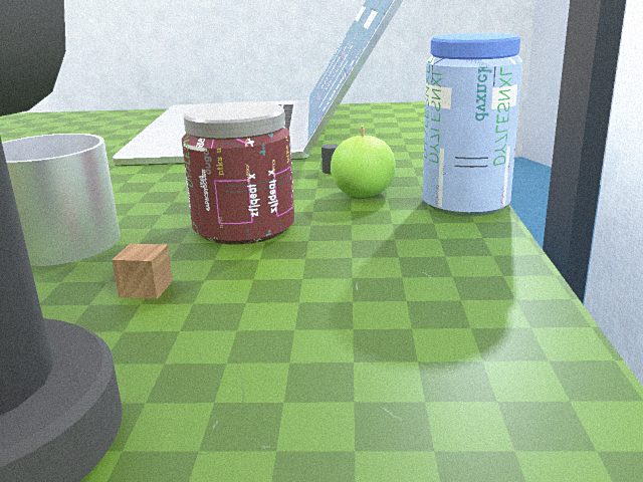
Q: distance between the jar at (471, 122) and the cube at (143, 270)? Round it. 28 cm
So is the jar at (471, 122) further from the camera than 92 cm, would you say? nope
Work out how far the cube at (143, 270) is from the camera's viewpoint. Round it. 41 cm
Tell me the distance from the camera to pixel (521, 378). Round it. 32 cm
nearer the camera? pixel (239, 406) or pixel (134, 159) pixel (239, 406)
Give the depth of pixel (569, 422) relative to the camera. Round it. 29 cm
